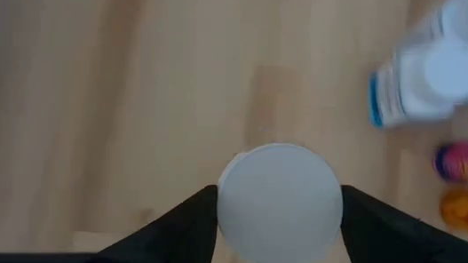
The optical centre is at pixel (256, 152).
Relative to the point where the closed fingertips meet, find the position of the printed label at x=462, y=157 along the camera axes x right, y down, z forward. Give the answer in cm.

(15.7, -1.4, 12.2)

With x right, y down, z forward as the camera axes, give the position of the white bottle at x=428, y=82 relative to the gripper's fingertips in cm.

(9.9, -6.3, 7.1)

